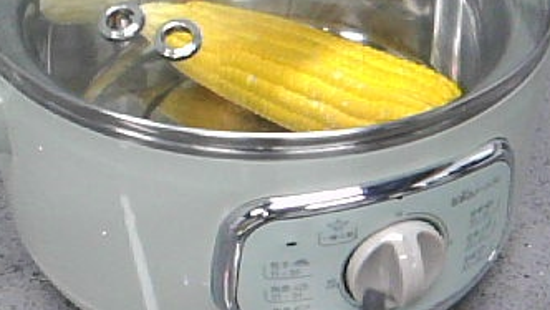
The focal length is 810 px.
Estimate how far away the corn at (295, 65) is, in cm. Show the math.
Real size ≈ 4.6 cm
Edges: (276, 121), (309, 27)
Apparent size = √((309 − 276)² + (121 − 27)²) = 100 px
Distance from the camera = focal length × real size / apparent size = 810 × 4.6 / 100 = 37.3 cm
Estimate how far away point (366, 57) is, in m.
0.36
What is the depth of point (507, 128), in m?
0.30
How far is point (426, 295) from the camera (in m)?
0.31
